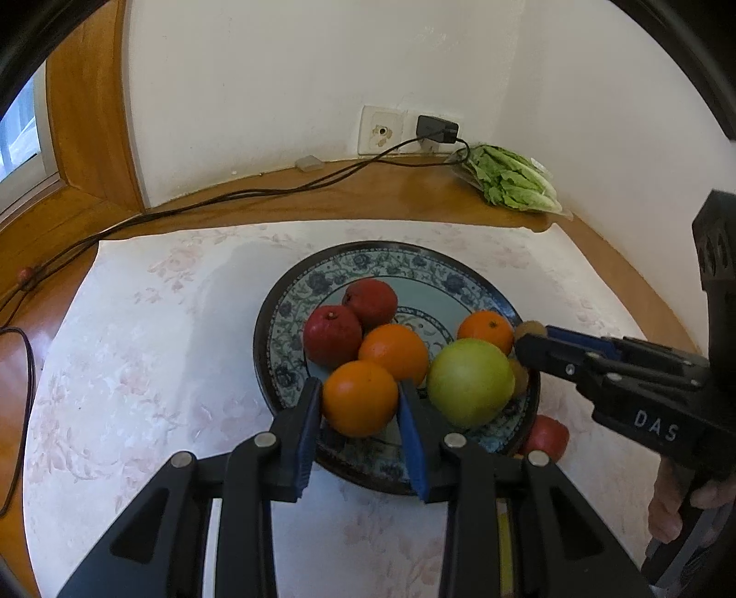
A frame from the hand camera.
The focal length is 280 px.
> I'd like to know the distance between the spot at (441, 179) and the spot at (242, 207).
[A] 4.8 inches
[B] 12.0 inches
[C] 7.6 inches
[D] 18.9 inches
[B] 12.0 inches
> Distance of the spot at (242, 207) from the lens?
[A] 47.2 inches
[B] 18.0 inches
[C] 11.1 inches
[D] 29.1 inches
[C] 11.1 inches
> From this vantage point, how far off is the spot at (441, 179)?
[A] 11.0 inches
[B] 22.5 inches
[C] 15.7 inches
[C] 15.7 inches
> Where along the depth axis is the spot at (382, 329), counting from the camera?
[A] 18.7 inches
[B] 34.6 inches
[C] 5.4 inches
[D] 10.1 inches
[C] 5.4 inches
